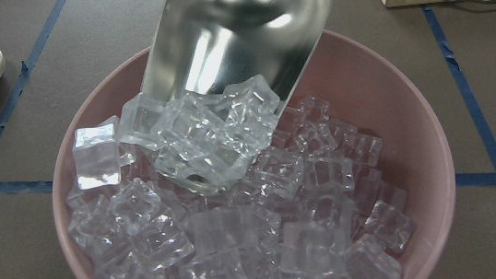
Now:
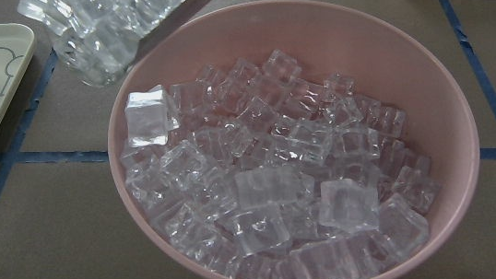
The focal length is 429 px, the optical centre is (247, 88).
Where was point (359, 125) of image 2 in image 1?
[332, 154]
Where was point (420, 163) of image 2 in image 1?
[397, 196]
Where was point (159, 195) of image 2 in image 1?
[107, 240]
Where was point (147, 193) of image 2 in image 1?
[94, 238]
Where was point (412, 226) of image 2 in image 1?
[382, 273]
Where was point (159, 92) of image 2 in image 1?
[111, 126]
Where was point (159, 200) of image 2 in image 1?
[108, 245]
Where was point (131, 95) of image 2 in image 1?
[79, 131]
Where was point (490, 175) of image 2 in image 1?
[476, 203]
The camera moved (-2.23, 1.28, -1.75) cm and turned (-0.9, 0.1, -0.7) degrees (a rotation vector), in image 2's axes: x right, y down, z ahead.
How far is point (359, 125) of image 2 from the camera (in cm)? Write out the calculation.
In image 1: (332, 154)
Lens distortion: small
With the camera's turn undone = (332, 154) rotated by (0.9, -0.1, 0.7) degrees = (330, 148)
Disparity in x = 330 - 359 = -29 px
Pixels from centre = 330 - 247 = 83 px
Depth = (focal length · move right - pixels from centre · move ahead) / disparity = (429 · (-2.23) - 83 · (-1.75)) / (-29) = (-956.67 - (-145.25)) / (-29) = -811.42 / (-29) = 28.0 cm
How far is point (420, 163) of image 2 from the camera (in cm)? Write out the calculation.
In image 1: (397, 196)
Lens distortion: small
With the camera's turn undone = (397, 196) rotated by (0.9, -0.1, 0.7) degrees = (394, 191)
Disparity in y = 191 - 163 = 28 px
Pixels from centre = 191 - 88 = 103 px
Depth = (focal length · move down - pixels from centre · move ahead) / disparity = (429 · 1.28 - 103 · (-1.75)) / 28 = (549.12 - (-180.25)) / 28 = 729.37 / 28 = 26.0 cm
